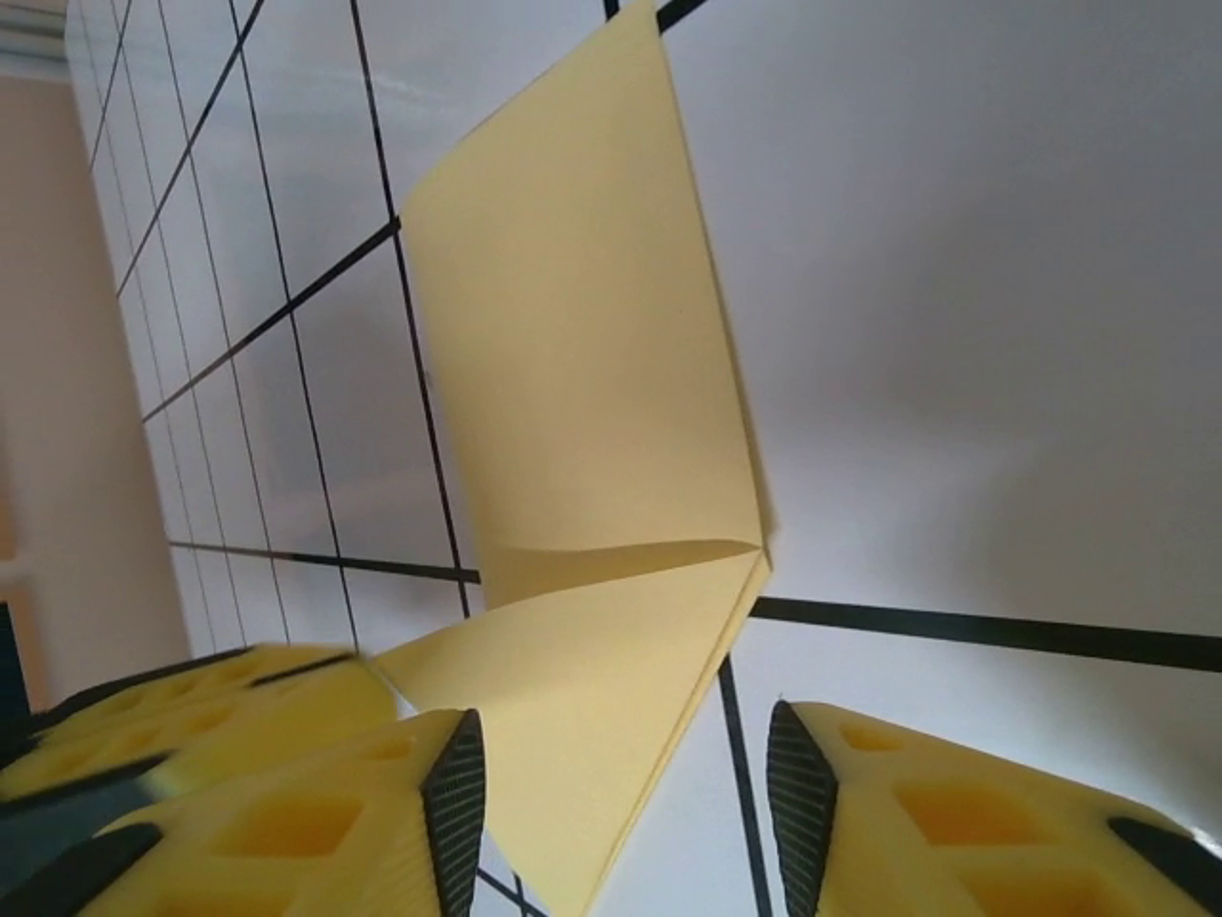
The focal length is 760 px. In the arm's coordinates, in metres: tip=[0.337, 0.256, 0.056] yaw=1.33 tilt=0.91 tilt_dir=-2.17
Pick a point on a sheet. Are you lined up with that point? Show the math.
Sheet: at (594, 383)
Spot straight below the gripper: (837, 646)
Error right in the image: about -0.057 m
Error up in the image: about 0.040 m
Image right, in the arm's axes = (cos(yaw), sin(yaw)) = (cos(1.33), sin(1.33)) = (0.238, 0.971)
Image up, in the arm's axes = (-sin(yaw), cos(yaw)) = (-0.971, 0.238)
Move = error right * image right + error up * image up = -0.057 * (0.238, 0.971) + 0.040 * (-0.971, 0.238) = (-0.052, -0.046) m
Target = tip + move = (0.337, 0.256) + (-0.052, -0.046) = (0.285, 0.210) m
Length of the move = sqrt((-0.052)^2 + (-0.046)^2) = 0.069 m
Lined up (within 0.02 m)? 0.069 >= 0.02, so no
